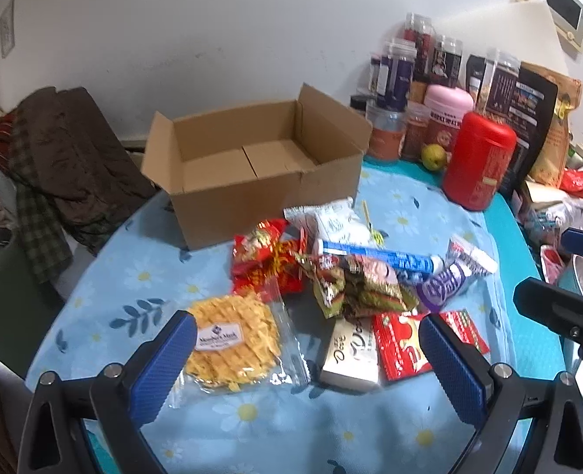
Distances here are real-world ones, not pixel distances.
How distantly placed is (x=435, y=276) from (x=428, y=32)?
0.513 meters

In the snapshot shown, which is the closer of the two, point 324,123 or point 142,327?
point 142,327

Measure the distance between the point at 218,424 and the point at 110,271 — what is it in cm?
22.1

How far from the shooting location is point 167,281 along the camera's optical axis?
0.894ft

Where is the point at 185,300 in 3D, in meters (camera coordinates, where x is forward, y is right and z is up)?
(0.256, -0.109, -0.065)

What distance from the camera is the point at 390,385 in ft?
0.639

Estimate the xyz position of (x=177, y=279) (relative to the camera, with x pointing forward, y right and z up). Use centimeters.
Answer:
(27.6, -12.7, -4.7)

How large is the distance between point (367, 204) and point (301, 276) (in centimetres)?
18.7

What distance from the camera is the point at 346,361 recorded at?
18.9 centimetres

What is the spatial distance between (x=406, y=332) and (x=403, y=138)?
1.207ft

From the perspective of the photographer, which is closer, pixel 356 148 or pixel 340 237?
pixel 340 237

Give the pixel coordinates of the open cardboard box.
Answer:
(258, 162)

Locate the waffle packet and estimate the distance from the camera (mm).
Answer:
(236, 344), 208 mm

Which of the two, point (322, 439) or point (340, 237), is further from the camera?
point (340, 237)

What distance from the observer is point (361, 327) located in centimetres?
20.8

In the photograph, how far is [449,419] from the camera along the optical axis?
164 millimetres

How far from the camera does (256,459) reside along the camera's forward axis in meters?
0.153

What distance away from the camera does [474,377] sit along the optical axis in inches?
2.28

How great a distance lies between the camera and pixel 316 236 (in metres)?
0.289

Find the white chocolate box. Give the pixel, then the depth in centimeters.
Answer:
(352,352), 19.3 centimeters

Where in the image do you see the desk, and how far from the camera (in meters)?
(263,442), 0.164 meters
